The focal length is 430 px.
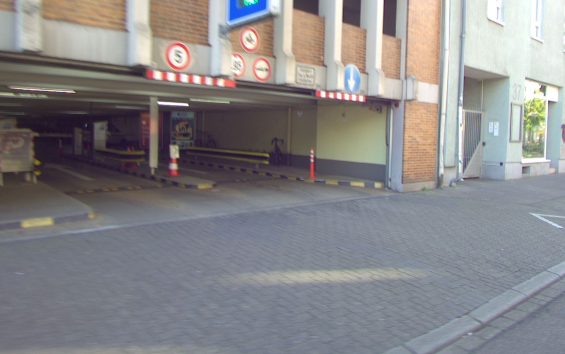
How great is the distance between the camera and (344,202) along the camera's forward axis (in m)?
8.34

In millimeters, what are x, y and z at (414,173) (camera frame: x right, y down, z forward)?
(3212, -99, 10337)

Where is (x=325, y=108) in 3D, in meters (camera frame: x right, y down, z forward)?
(1.30, -1.99, 12.68)

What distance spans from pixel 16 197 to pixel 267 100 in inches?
334

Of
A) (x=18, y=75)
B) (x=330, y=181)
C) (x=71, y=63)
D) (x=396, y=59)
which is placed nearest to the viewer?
(x=71, y=63)

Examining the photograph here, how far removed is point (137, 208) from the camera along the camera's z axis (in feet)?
22.4

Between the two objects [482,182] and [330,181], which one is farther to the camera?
[482,182]

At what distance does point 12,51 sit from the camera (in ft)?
16.9

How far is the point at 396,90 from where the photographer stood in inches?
385

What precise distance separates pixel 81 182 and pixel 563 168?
17.1 meters

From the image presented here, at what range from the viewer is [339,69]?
8052 millimetres

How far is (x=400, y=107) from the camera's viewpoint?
10098mm

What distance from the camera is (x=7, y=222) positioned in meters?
5.46

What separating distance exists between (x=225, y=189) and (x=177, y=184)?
1.45m

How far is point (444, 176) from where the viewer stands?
36.3 feet

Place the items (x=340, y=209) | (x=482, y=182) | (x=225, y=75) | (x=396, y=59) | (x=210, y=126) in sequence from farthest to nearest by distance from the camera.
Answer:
(x=210, y=126) → (x=482, y=182) → (x=396, y=59) → (x=340, y=209) → (x=225, y=75)

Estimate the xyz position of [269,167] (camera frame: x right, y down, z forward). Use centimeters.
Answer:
(-38, -28, 1292)

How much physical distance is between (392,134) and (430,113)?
4.01ft

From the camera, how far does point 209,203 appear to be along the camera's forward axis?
7419mm

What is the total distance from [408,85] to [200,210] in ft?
19.1

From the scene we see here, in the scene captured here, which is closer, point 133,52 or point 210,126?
point 133,52

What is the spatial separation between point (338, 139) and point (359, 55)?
3.69m

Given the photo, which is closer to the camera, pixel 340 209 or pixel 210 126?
pixel 340 209
